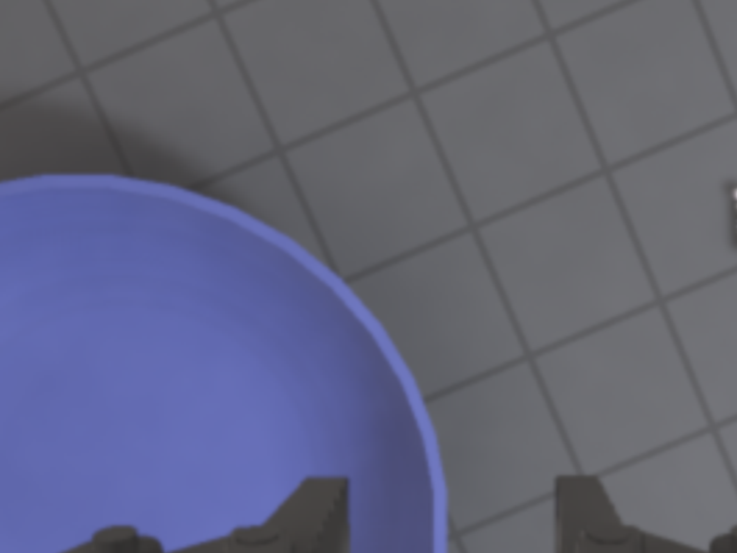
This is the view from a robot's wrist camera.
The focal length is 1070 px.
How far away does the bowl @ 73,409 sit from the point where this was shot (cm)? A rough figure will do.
30cm
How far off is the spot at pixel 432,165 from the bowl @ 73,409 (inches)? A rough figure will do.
5in
